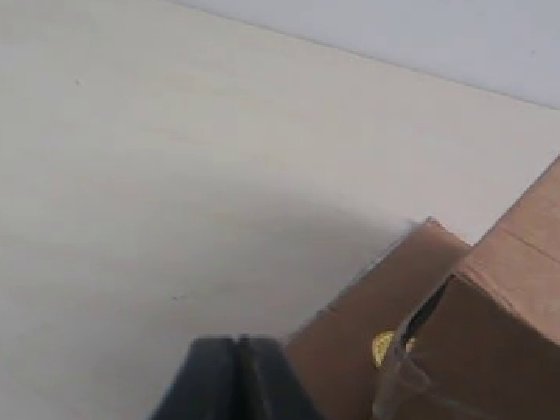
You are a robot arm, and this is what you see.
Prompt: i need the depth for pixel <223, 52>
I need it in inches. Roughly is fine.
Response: 24 inches

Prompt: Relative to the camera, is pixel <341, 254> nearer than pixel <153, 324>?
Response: Nope

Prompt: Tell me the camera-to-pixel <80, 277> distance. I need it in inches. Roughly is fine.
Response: 15 inches

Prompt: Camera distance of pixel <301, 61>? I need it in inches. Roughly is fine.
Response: 25 inches

